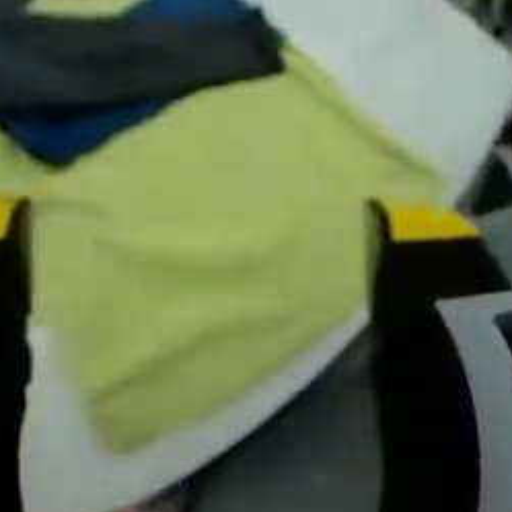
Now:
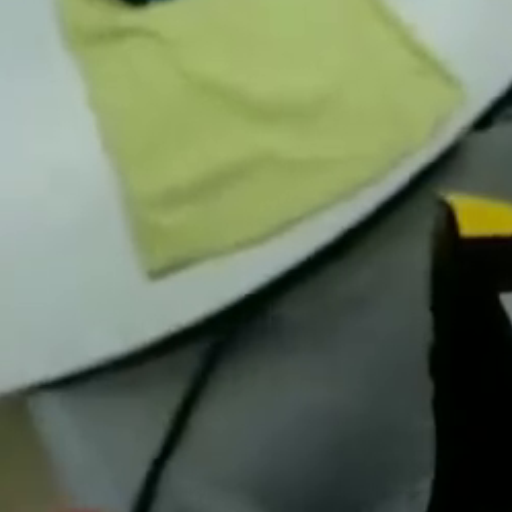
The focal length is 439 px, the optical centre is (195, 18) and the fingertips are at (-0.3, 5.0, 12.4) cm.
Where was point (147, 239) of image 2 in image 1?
[105, 426]
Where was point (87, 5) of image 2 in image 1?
[6, 172]
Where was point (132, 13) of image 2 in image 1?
[56, 177]
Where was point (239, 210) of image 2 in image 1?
[199, 383]
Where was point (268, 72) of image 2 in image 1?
[216, 222]
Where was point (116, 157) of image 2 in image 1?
[59, 355]
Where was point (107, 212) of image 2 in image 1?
[60, 405]
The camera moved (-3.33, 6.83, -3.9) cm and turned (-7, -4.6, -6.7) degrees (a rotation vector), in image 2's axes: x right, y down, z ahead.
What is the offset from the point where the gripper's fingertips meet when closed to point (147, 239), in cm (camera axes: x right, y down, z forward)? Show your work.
Same point in image 1: (105, 426)
Lens distortion: too large to triangulate
Depth by eye: about 22.0 cm
Right of the camera: about -2.7 cm
Down from the camera: about 12.2 cm
From the fingertips = (right, down, depth) - fingertips = (-2.7, 12.2, 22.0) - (-0.3, 5.0, 12.4) = (-2.4, 7.2, 9.6) cm
Would the fingertips close on that exact spot? no
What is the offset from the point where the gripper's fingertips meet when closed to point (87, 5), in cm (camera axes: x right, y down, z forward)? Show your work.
Same point in image 1: (6, 172)
Lens distortion: too large to triangulate
Depth by eye: about 31.7 cm
Right of the camera: about -8.0 cm
Down from the camera: about -1.0 cm
From the fingertips = (right, down, depth) - fingertips = (-8.0, -1.0, 31.7) - (-0.3, 5.0, 12.4) = (-7.7, -6.0, 19.3) cm
Would the fingertips close on that exact spot? no
